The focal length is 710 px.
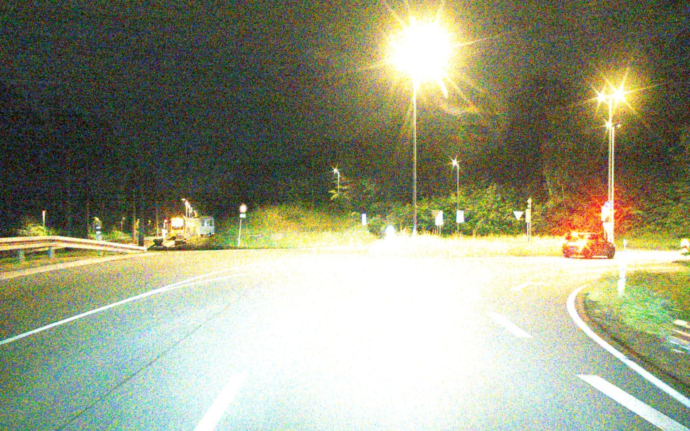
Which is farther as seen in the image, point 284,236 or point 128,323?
point 284,236

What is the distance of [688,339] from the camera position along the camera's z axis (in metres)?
9.95

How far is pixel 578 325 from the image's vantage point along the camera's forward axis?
12.2 meters

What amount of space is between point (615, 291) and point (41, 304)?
1341cm

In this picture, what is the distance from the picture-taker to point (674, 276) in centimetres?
2644

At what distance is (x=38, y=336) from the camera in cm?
955

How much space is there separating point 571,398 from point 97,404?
4.24 m

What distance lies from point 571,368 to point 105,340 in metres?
5.81

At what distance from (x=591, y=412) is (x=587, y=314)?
886 cm

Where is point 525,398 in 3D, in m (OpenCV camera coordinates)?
(1.67, 1.62, 6.54)

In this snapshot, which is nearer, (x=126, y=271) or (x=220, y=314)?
(x=220, y=314)

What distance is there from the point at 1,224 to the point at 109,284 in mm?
60060

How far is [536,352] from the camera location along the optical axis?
9.13 metres

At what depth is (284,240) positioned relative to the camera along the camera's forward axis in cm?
4744

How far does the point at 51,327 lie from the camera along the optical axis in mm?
10340

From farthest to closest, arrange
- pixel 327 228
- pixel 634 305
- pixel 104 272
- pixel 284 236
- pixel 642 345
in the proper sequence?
pixel 327 228
pixel 284 236
pixel 104 272
pixel 634 305
pixel 642 345

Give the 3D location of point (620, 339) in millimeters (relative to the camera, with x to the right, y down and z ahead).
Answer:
(4361, 1870, 11122)

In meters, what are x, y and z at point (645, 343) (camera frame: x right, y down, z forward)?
(4.56, 1.85, 10.68)

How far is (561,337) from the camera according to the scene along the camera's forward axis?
10.5 metres

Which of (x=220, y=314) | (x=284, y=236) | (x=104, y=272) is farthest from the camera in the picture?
(x=284, y=236)

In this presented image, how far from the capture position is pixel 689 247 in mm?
16164

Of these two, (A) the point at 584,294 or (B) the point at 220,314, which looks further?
(A) the point at 584,294

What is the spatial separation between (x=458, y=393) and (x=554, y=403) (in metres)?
0.87
